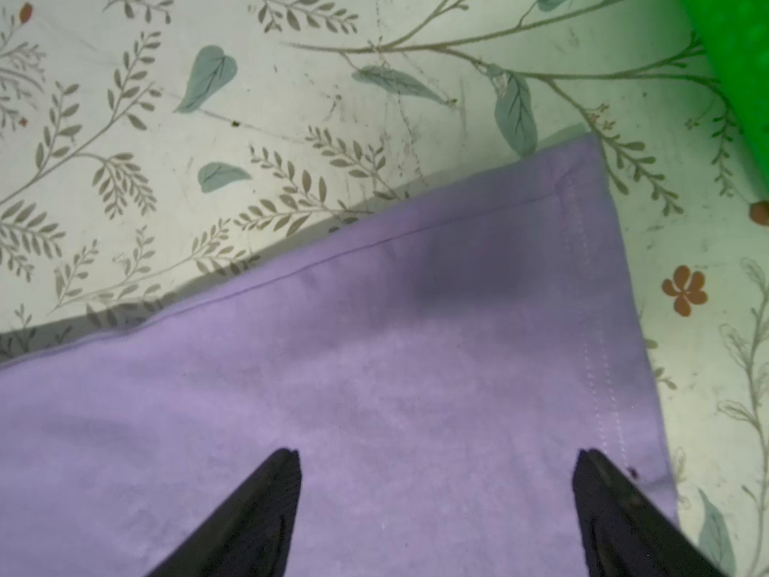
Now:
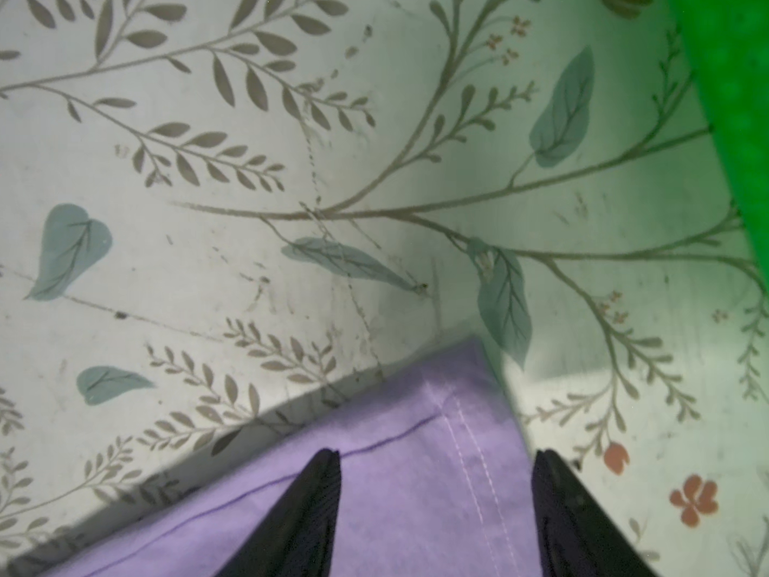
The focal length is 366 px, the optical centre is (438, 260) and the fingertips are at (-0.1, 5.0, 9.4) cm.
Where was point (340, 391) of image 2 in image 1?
[387, 184]
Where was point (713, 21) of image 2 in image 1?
out of view
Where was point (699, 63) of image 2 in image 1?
out of view
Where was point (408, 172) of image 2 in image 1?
[445, 17]
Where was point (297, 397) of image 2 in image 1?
[354, 188]
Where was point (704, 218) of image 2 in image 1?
[671, 46]
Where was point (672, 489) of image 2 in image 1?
[664, 279]
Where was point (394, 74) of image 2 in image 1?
out of view
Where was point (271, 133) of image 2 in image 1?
out of view
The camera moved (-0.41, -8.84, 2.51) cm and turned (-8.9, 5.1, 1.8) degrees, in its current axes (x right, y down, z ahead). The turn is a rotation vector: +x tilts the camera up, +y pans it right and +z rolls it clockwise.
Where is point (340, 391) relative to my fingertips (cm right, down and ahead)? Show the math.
In image 1: (387, 184)
Lens distortion: small
With the camera's turn undone = (387, 184) rotated by (8.9, -5.1, -1.8) degrees = (347, 123)
Parallax in y = 123 - 391 = -268 px
Pixels from centre = 123 - 260 = -137 px
Depth = (focal length · move down - pixels from centre · move ahead) / parallax = (366 · (-8.84) - (-137) · 2.51) / (-268) = (-3235.44 - (-343.87)) / (-268) = -2891.57 / (-268) = 10.8 cm
Right of the camera ≈ -2.9 cm
Down from the camera ≈ 3.6 cm
From the fingertips = (right, down, depth) - fingertips = (-2.9, 3.6, 10.8) - (-0.1, 5.0, 9.4) = (-2.8, -1.4, 1.4) cm
Would closing now pinch that exact spot? no
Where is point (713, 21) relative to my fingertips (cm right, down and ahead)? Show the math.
In image 1: out of view, so can't triangulate
Depth by eye ≈ 8.0 cm
Right of the camera ≈ 6.0 cm
Down from the camera ≈ -4.9 cm
From the fingertips = (right, down, depth) - fingertips = (6.0, -4.9, 8.0) - (-0.1, 5.0, 9.4) = (6.1, -9.9, -1.4) cm
Would closing now pinch that exact spot? no
